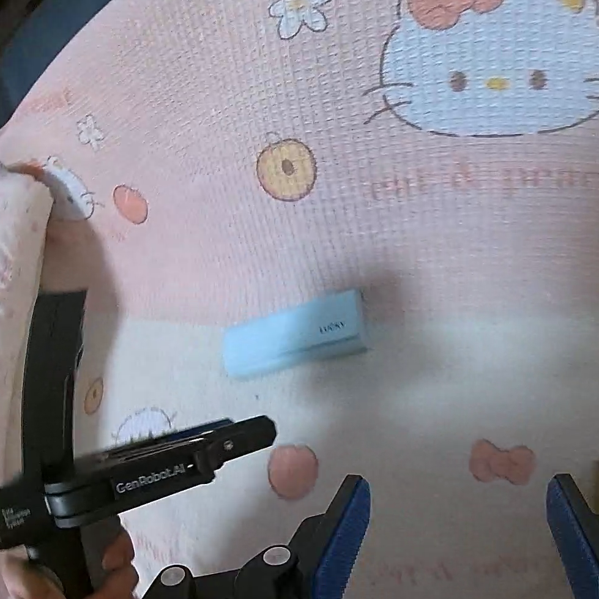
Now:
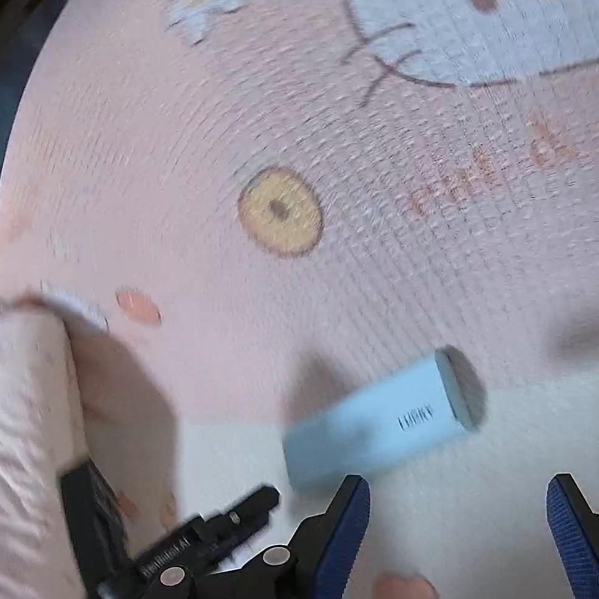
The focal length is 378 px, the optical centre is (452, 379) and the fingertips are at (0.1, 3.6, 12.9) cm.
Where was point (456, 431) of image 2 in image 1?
[357, 347]
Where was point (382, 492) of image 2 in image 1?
[293, 383]
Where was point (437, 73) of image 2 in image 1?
[414, 119]
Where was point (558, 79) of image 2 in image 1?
[482, 140]
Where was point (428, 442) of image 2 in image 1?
[336, 351]
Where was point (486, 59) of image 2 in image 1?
[445, 118]
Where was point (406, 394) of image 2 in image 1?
[329, 315]
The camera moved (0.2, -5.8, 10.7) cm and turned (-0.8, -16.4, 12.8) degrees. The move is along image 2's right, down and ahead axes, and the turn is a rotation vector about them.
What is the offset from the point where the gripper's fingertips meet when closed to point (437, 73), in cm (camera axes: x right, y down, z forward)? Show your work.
Same point in image 1: (414, 119)
Lens distortion: too large to triangulate
Depth by eye ~ 13.2 cm
Right of the camera ~ -0.7 cm
Down from the camera ~ -14.2 cm
From the fingertips = (right, down, depth) - fingertips = (-0.7, -14.2, 13.2) - (0.1, 3.6, 12.9) = (-0.8, -17.8, 0.3) cm
Between the fingers? no
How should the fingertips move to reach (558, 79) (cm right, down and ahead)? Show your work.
Same point in image 1: (482, 140)
Lens distortion: too large to triangulate
Depth by eye ~ 12.3 cm
Right of the camera ~ 4.7 cm
Down from the camera ~ -13.4 cm
From the fingertips = (right, down, depth) - fingertips = (4.7, -13.4, 12.3) - (0.1, 3.6, 12.9) = (4.6, -17.0, -0.6) cm
Between the fingers? no
